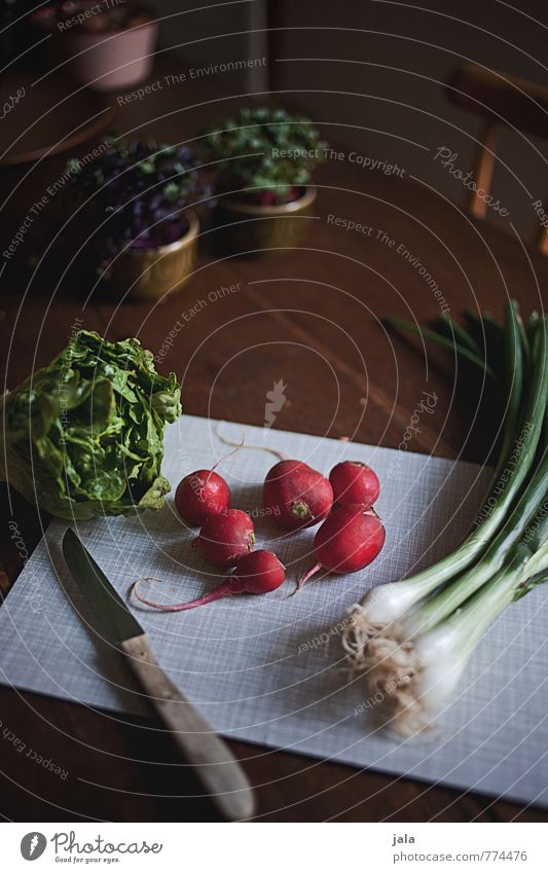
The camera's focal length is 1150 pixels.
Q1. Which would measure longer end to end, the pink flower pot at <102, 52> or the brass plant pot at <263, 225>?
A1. The pink flower pot.

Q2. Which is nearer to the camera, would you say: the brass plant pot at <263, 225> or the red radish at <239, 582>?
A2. The red radish.

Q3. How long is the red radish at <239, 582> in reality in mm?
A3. Around 85 millimetres.

